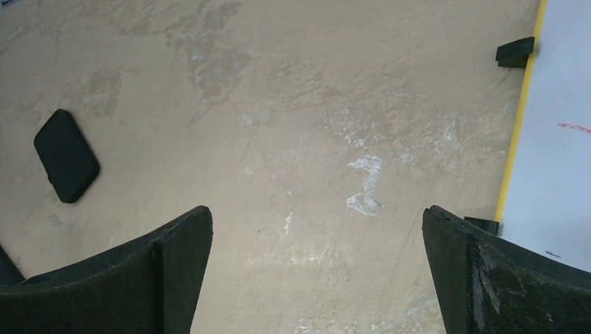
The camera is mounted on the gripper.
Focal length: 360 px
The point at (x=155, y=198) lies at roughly 46.0 cm from the camera.
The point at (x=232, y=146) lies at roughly 42.5 cm from the camera.
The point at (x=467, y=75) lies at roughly 32.2 cm from the camera.
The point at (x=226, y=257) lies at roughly 39.4 cm from the camera.
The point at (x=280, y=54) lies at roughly 42.4 cm from the camera.
